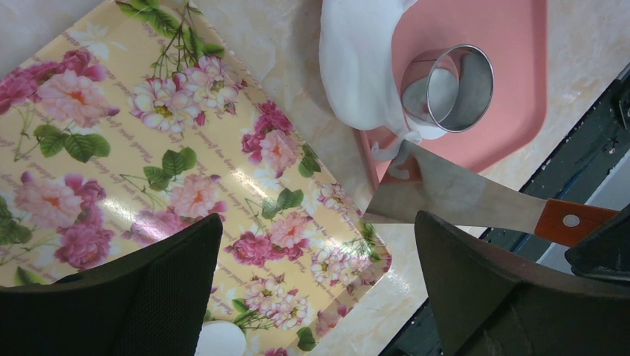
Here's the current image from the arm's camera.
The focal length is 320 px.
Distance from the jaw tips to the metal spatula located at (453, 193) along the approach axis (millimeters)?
38 mm
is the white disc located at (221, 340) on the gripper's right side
no
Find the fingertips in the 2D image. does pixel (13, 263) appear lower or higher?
lower
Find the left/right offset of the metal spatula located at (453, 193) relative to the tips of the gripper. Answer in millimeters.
right 81 mm
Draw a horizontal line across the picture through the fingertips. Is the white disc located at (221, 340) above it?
no
